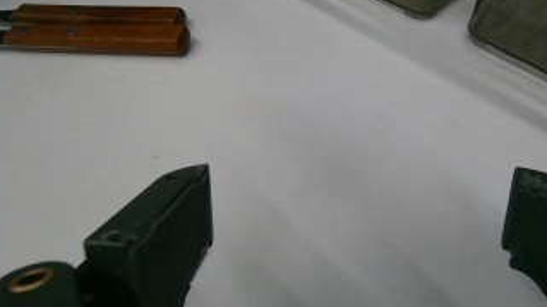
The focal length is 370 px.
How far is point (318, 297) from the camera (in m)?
0.12
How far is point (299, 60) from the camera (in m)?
0.19
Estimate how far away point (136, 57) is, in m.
0.20
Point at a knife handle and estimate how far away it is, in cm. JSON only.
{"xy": [134, 40], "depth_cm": 18.9}
